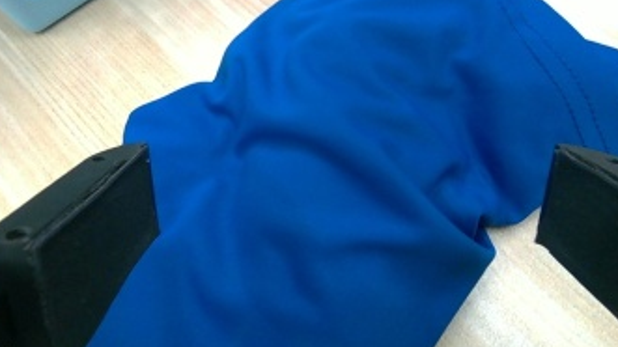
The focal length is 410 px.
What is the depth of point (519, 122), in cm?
13.7
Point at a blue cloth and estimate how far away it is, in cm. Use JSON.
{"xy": [381, 116], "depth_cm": 12.7}
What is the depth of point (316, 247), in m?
0.111
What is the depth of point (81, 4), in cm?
18.6
